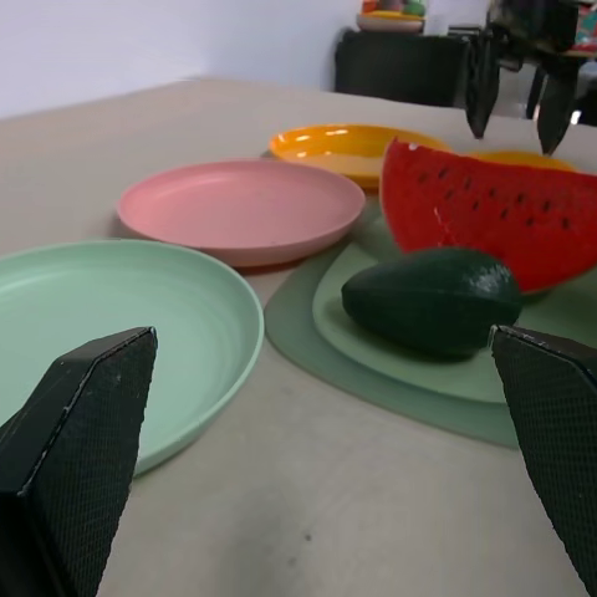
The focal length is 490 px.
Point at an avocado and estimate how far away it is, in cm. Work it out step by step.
Position in the image: (433, 301)
Edges: (342, 302), (521, 302)
Span in the image = 521 - 342 = 179 px
Physical span ≈ 8.7 cm
Depth = focal length × physical span / span in the image = 490 × 8.7 / 179 = 23.8 cm
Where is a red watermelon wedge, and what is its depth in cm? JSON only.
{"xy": [549, 223], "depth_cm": 26.9}
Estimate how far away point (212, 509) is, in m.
0.18
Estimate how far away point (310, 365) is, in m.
0.25
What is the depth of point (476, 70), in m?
0.41
